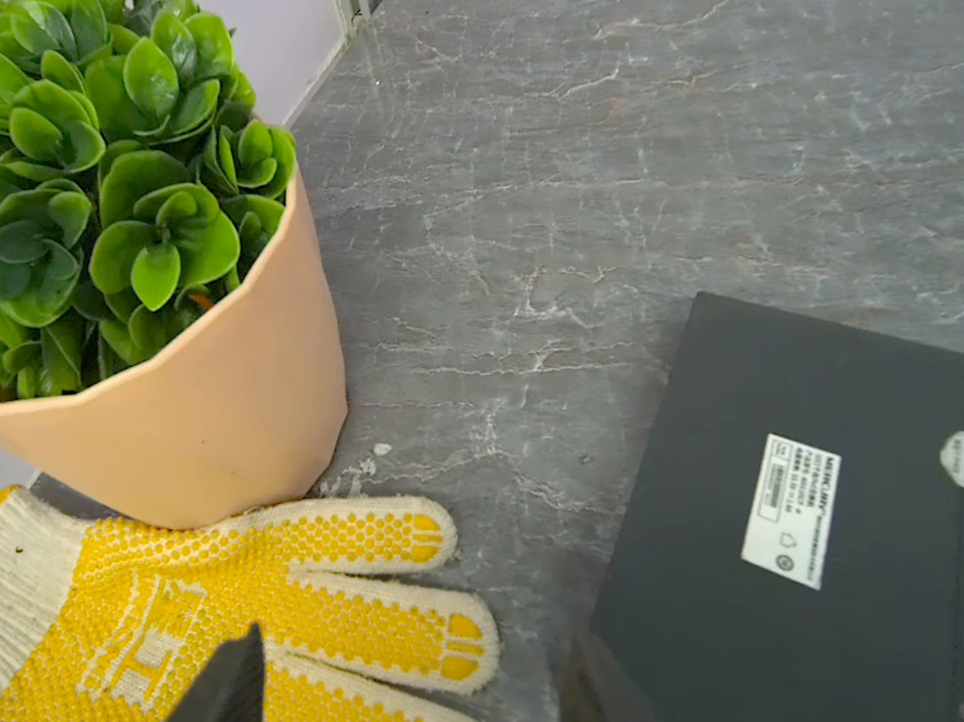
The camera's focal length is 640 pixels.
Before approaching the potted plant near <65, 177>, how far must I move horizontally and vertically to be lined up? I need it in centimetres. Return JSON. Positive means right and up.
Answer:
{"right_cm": -9.0, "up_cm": 3.9}
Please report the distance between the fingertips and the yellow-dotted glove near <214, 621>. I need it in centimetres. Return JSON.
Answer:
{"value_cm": 17.8}
